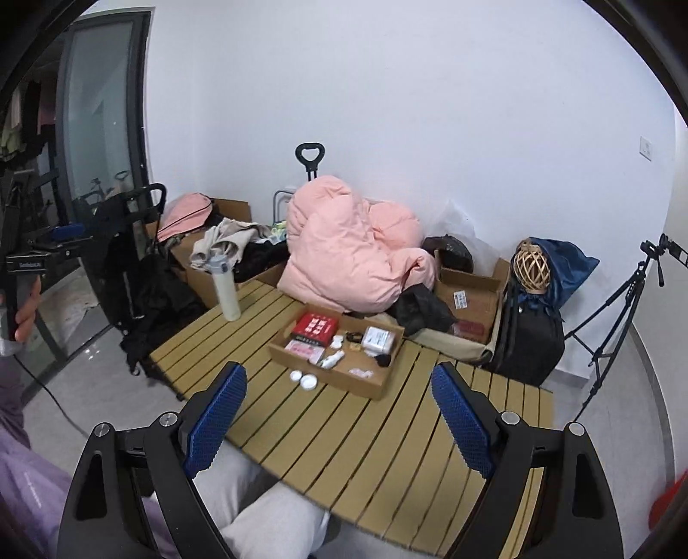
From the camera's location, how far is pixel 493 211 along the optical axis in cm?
93.5

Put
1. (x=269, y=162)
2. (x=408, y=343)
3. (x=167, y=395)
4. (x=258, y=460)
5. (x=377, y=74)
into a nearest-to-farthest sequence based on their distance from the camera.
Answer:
1. (x=258, y=460)
2. (x=408, y=343)
3. (x=377, y=74)
4. (x=167, y=395)
5. (x=269, y=162)

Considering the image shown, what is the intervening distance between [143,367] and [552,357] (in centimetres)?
173.7

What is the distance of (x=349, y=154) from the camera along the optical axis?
44.18 inches

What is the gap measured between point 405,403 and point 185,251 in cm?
136.8

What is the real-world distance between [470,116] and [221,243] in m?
1.165

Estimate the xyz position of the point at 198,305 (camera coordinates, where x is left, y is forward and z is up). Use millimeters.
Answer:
(651, 1093, -63)

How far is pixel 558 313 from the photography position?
791 millimetres

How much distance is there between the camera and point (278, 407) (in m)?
0.587

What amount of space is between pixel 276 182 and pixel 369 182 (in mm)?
574

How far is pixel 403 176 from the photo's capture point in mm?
1059

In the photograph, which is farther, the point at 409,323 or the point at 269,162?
the point at 269,162

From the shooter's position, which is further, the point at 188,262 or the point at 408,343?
the point at 188,262

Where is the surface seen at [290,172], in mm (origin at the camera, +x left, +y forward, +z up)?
(265, 1321, 648)

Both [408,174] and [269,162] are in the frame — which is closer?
[408,174]

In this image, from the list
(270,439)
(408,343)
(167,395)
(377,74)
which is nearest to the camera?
(270,439)

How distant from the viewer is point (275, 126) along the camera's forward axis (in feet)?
3.983

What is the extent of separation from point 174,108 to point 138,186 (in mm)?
611

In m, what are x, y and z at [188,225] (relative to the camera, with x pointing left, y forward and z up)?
(0.948, 1.435, 0.419)

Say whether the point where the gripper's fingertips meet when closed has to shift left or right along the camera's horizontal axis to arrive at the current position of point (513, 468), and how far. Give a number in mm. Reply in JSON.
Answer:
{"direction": "right", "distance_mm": 49}

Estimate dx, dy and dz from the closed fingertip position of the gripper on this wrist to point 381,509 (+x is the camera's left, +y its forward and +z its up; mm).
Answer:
(-81, 254, -389)

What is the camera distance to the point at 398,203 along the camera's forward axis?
109.6 centimetres

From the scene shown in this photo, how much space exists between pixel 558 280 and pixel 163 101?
243.5 centimetres

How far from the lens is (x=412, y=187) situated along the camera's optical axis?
1.066 meters

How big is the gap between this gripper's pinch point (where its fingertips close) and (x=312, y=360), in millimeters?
587

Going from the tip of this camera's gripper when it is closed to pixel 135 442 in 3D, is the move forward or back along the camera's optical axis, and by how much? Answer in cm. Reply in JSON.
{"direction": "back", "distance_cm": 7.1}

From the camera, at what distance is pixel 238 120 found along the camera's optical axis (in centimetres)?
129.1
